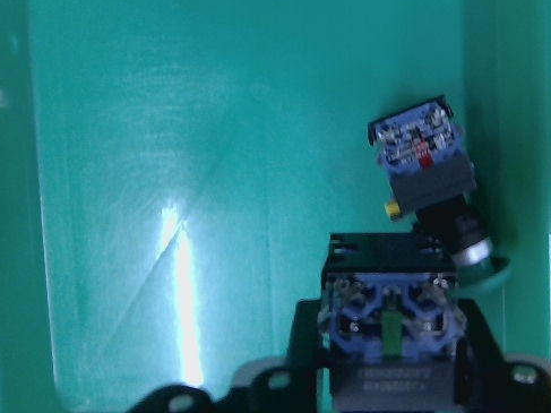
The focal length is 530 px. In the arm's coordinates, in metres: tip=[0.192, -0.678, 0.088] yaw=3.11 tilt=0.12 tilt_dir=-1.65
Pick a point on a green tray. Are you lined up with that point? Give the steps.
Green tray: pixel (197, 42)
Where the gripper would land: (372, 268)
Error right in the picture ≈ -0.075 m
Error up in the picture ≈ 0.104 m
Picture right, in the arm's axes = (cos(yaw), sin(yaw)) = (cos(3.11), sin(3.11)) = (-1.000, 0.032)
Picture up, in the arm's axes = (-sin(yaw), cos(yaw)) = (-0.032, -1.000)
Move = error right × picture right + error up × picture up = -0.075 × (-1.000, 0.032) + 0.104 × (-0.032, -1.000) = (0.072, -0.106) m
New position = tip + move = (0.192, -0.678) + (0.072, -0.106) = (0.264, -0.784) m
Length of the move = √(0.072² + (-0.106)²) = 0.128 m
Lined up (within 0.02 m)? 0.128 ≥ 0.02, so no
